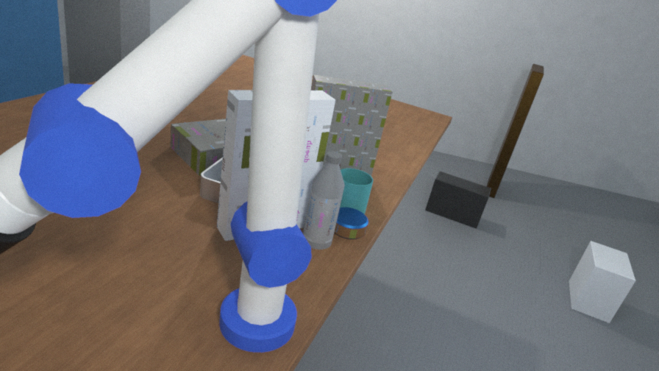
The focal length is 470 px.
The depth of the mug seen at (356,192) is one thousand seventy-seven millimetres.
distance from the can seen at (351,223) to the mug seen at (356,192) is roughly eighty-nine millimetres
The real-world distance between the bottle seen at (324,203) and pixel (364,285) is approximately one thousand one hundred ninety-one millimetres.
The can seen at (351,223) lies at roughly one thousand twenty millimetres from the camera.
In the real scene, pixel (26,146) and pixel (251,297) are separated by three hundred ninety-four millimetres, point to point.
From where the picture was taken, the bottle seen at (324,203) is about nine hundred twenty-one millimetres away.
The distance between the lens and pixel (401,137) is one thousand six hundred fifty-three millimetres.
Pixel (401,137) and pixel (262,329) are one thousand eighty-three millimetres apart.
